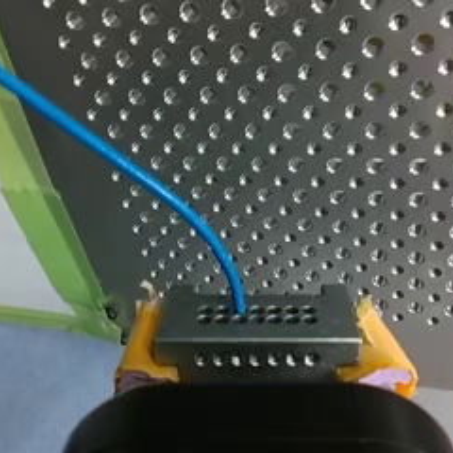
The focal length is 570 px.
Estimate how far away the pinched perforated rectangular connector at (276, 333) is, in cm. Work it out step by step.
Actual span ≈ 4.4 cm
Edge pixels: (157, 333), (359, 333)
Span in the image = 359 - 157 = 202 px
Distance from the camera = focal length · actual span / span in the image = 570 · 4.4 / 202 = 12.4 cm
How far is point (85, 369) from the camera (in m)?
0.52
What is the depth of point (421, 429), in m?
0.09
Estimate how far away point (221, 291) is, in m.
0.38
